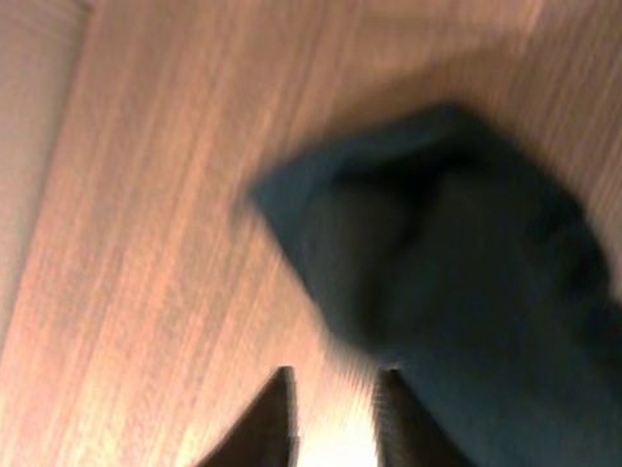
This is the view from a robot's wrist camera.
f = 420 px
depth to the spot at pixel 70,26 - 0.389 m
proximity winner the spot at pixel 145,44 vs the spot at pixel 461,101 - The spot at pixel 461,101
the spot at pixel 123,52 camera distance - 0.366 m
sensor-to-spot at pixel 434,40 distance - 0.224 m
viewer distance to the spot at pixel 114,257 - 0.354 m
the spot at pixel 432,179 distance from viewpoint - 0.205 m
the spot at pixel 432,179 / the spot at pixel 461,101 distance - 0.047 m
